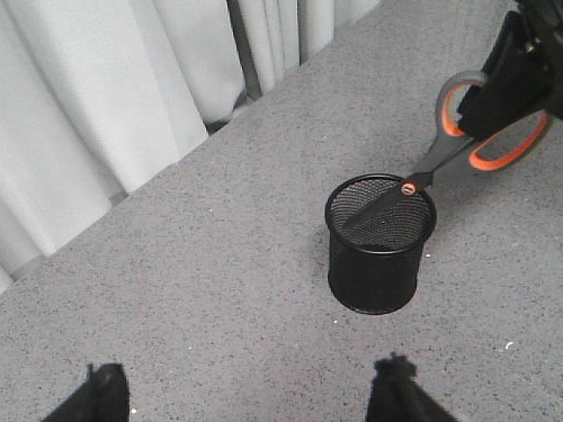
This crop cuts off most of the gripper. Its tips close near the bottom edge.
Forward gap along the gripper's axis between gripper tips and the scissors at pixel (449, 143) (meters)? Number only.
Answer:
0.308
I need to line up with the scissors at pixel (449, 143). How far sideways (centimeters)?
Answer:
15.0 to the right
